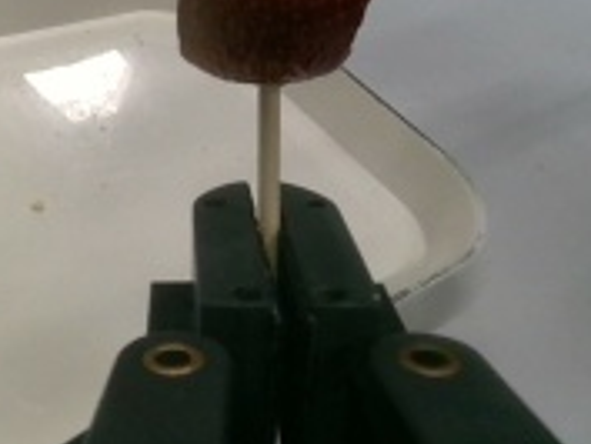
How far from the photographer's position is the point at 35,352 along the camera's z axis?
5.76 inches

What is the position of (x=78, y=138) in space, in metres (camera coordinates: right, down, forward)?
(-0.060, -0.023, 0.194)

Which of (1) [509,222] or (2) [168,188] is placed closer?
(2) [168,188]

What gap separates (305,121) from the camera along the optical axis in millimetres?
230

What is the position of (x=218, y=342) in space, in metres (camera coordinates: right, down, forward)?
(-0.008, 0.013, 0.078)

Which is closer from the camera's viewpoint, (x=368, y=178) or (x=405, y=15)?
(x=368, y=178)

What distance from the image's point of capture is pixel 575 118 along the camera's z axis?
0.283 metres

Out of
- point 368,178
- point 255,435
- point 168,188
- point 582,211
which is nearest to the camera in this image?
point 255,435

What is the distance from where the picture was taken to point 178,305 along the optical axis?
0.289 ft

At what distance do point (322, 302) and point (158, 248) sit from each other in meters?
0.104

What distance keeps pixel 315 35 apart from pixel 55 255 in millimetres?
105

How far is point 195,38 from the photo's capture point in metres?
0.085

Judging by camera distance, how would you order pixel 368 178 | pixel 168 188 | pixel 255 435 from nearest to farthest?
pixel 255 435 → pixel 168 188 → pixel 368 178

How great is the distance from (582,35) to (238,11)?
11.68 inches

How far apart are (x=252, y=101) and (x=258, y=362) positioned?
160 mm

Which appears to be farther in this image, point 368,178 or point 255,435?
point 368,178

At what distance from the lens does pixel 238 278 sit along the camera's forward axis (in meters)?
0.082

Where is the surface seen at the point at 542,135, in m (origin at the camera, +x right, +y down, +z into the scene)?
(0.085, -0.031, 0.269)

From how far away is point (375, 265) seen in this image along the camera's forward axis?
195 millimetres

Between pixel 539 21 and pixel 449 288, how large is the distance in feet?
0.610

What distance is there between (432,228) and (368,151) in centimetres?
3.1

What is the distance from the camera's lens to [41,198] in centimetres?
17.5

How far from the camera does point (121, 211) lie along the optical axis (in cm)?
18.0
